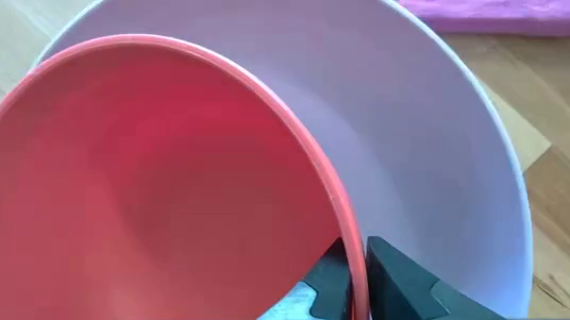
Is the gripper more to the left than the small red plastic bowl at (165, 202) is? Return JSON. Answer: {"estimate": false}
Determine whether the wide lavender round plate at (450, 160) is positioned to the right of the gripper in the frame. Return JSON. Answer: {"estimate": true}
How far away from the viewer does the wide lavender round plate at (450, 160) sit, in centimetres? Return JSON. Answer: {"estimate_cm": 15.2}
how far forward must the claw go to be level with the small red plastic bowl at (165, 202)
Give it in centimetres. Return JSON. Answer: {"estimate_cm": 3.3}
